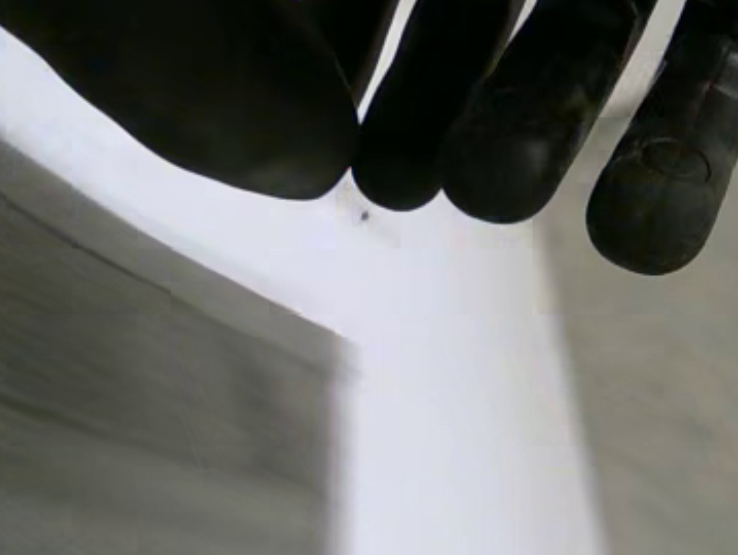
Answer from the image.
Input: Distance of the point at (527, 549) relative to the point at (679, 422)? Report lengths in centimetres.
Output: 22.8
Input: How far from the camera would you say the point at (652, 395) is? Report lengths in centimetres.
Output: 68.8
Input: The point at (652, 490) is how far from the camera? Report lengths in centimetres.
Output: 65.0
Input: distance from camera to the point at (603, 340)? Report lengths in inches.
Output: 29.1
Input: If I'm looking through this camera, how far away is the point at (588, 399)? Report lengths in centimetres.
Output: 71.8
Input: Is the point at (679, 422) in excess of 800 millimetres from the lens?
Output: no
